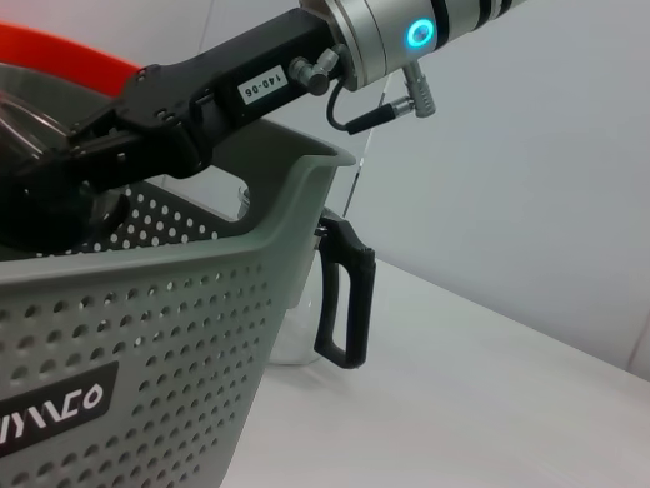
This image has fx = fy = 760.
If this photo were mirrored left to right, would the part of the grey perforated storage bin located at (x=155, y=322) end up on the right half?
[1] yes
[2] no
1
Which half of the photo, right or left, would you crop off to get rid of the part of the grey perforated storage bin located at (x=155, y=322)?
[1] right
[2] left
2
